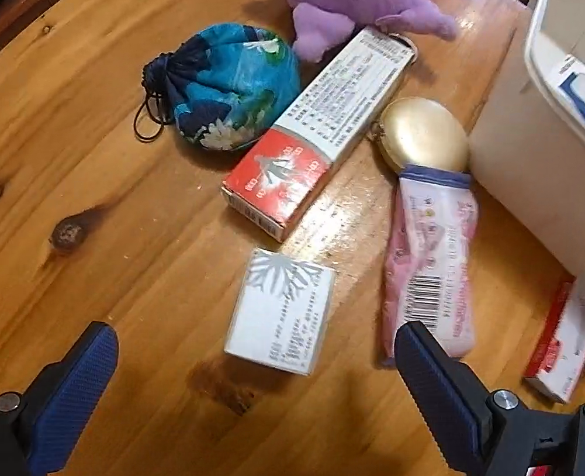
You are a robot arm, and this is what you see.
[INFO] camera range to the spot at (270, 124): 6.5 inches
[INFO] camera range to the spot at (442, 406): 3.2 inches
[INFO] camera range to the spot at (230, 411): 5.9 inches
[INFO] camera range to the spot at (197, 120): 6.2 inches
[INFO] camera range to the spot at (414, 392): 3.9 inches
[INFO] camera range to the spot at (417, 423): 6.0 inches
